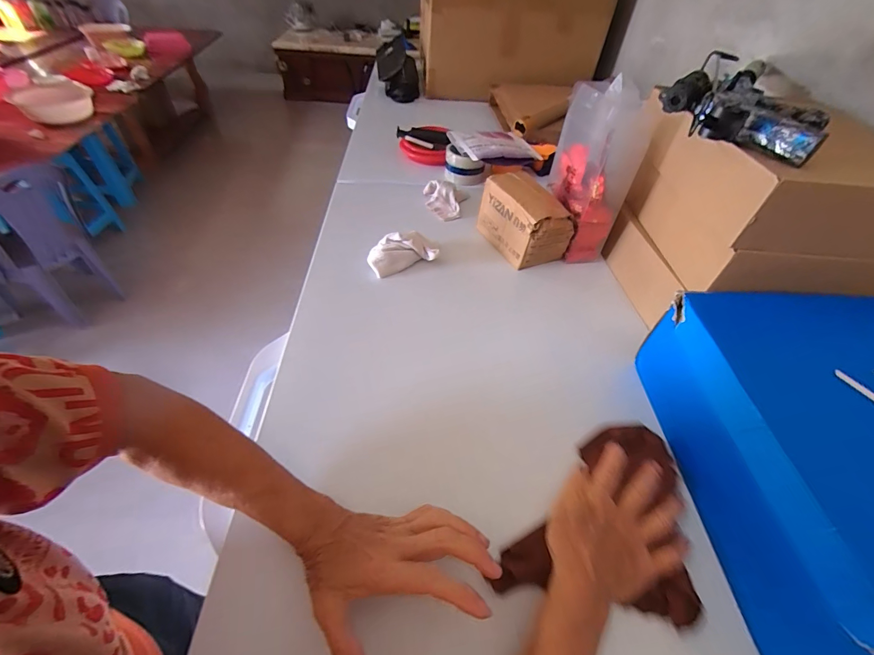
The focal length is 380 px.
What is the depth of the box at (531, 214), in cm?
64.7
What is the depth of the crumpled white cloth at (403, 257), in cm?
61.1
